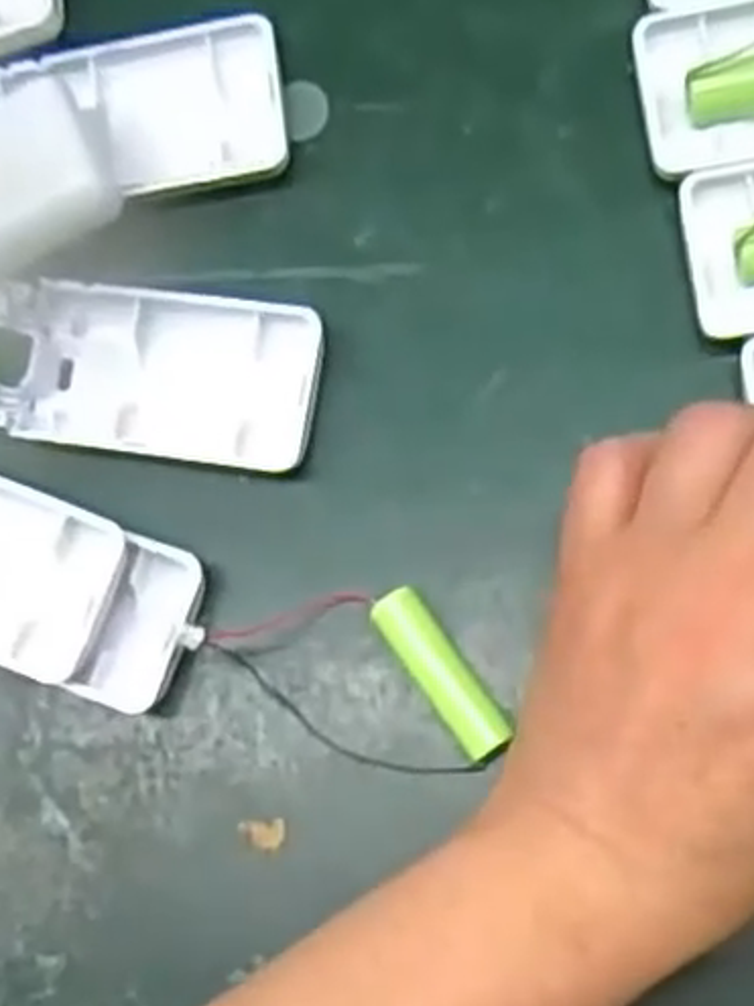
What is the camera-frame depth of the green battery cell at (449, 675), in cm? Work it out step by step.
Edges: (384, 594), (500, 752)
Physical size across the view ~ 5.1 cm
Size in the image = sqrt((500 - 384)**2 + (752 - 594)**2) = 196 px
Focal length ~ 1360 px
Depth = focal length * physical size / size in the image = 1360 * 5.1 / 196 = 35.4 cm
